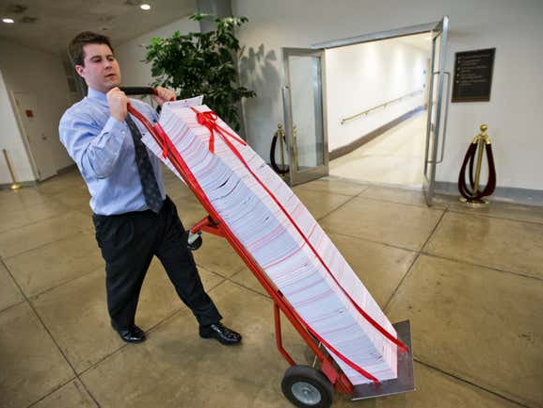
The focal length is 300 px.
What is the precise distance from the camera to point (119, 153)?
1.19m

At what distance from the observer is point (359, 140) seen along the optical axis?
7.37m

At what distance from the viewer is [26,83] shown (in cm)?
698

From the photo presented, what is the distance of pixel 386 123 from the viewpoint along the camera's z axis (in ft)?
30.4

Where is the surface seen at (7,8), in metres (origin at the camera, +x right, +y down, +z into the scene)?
(-3.99, -2.97, 4.73)

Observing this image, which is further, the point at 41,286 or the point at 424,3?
the point at 424,3

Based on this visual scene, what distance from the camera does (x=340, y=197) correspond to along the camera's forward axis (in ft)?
13.8

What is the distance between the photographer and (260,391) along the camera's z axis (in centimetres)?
150

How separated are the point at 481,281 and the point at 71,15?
7096 mm

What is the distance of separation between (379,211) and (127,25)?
21.0 feet

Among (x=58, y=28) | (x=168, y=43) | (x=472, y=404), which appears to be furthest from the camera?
(x=58, y=28)

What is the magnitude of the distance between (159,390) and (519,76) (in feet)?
14.3

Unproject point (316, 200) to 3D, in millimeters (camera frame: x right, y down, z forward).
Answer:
(628, -52, 4183)

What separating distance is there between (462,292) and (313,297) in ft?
4.99

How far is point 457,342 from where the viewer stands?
5.51ft

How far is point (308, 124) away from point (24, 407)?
4.81m

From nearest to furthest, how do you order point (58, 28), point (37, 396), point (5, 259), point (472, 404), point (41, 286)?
point (472, 404) → point (37, 396) → point (41, 286) → point (5, 259) → point (58, 28)

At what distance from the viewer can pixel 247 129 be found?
6.08 meters

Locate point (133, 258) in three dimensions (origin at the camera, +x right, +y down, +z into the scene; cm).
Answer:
(-69, 27, 155)

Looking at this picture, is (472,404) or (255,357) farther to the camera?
(255,357)

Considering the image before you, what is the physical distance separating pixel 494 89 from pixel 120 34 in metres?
7.52

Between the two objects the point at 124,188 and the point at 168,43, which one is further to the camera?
the point at 168,43

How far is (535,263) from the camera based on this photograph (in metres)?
2.34
